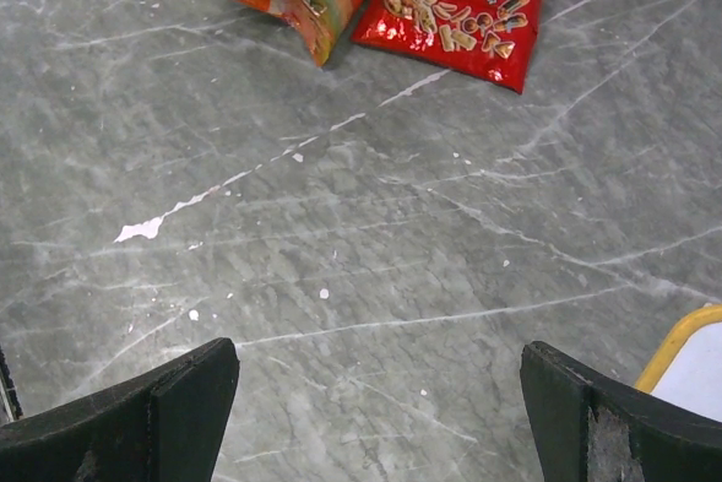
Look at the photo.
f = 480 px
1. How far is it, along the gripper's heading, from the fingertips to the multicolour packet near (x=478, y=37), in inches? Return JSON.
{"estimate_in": 11.9}
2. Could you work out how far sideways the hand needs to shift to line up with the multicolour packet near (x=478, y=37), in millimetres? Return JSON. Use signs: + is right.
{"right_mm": 65}
